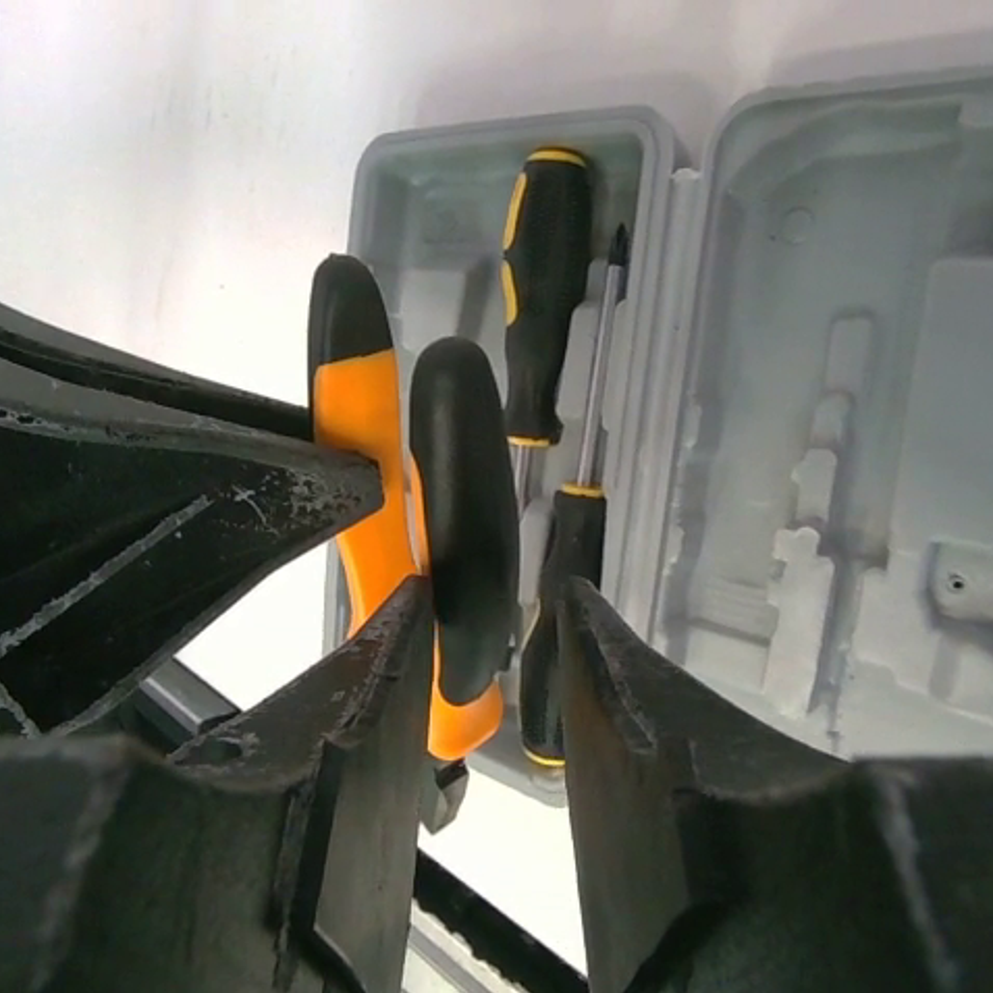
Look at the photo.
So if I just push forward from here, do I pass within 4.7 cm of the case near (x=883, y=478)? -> nope
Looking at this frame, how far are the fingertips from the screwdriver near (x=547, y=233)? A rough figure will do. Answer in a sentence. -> Distance from the claw tips to the screwdriver near (x=547, y=233) is estimated at 12 cm.
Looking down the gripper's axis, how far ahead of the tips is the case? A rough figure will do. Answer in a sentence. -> Only counting the approach direction, the case is forward of the fingertip plane by 4 cm.
